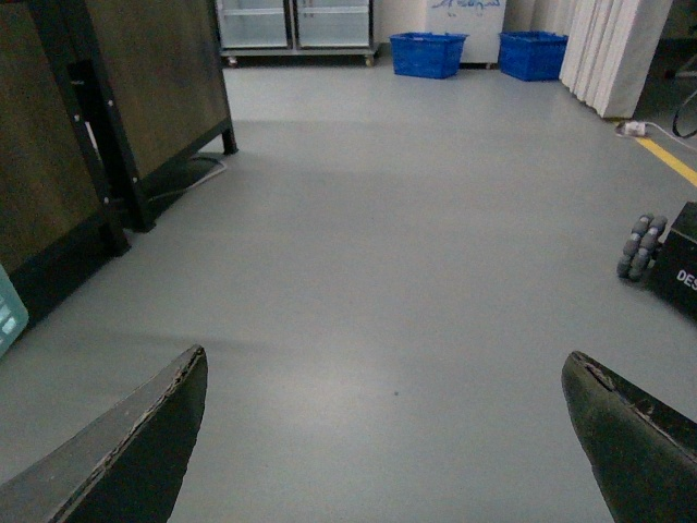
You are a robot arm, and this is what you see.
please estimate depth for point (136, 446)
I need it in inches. Depth: 2.8 in.
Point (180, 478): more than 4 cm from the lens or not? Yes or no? yes
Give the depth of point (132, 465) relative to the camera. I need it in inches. That's 2.8 in.
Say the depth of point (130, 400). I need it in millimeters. 78 mm, roughly.
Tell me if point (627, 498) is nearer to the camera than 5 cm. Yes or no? no
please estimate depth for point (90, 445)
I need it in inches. 2.7 in, roughly.
